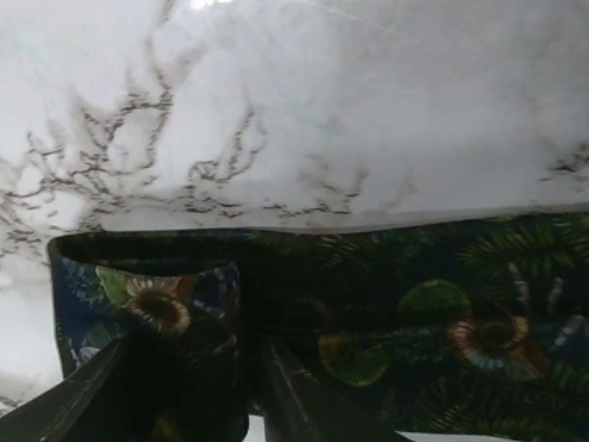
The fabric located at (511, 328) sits 128 millimetres from the camera.
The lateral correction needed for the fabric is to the right.
